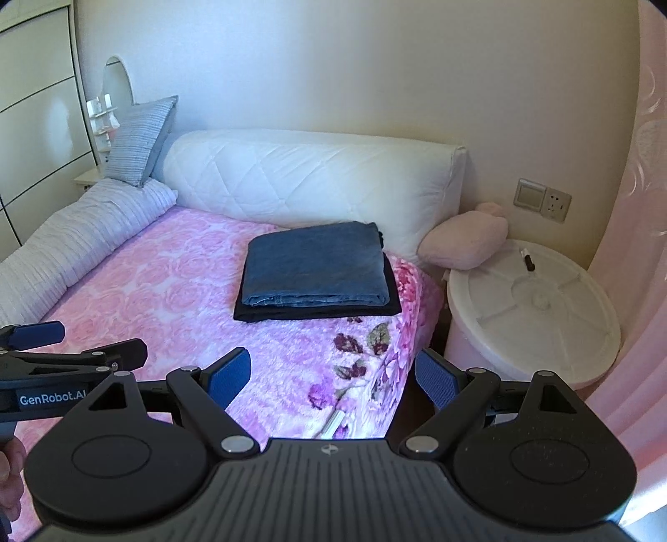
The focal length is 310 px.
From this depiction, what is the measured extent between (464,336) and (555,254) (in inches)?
17.24

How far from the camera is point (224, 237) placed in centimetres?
91.2

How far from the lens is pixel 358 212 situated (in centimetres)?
78.3

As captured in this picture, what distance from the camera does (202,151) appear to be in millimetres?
967

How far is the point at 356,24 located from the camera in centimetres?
65.0

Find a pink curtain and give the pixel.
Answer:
[642, 250]

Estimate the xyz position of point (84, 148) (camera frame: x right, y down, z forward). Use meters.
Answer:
(-1.709, -0.906, 1.531)

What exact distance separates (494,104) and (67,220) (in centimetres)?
147.9

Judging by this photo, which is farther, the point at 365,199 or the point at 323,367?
the point at 365,199

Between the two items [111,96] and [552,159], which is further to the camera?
[111,96]

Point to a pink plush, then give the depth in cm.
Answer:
(463, 242), 69.6 cm

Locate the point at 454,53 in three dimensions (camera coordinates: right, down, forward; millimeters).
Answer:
(320, -578, 602)

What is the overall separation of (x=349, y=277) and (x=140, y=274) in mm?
633

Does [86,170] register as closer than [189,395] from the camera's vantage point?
No

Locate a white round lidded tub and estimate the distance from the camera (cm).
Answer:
(534, 309), 61.6 cm

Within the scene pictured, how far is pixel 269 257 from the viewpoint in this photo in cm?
73.3

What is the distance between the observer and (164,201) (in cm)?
103.5

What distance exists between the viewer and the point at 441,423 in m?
0.064

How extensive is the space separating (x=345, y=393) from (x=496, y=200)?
2.257 feet

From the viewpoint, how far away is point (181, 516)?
3.5cm
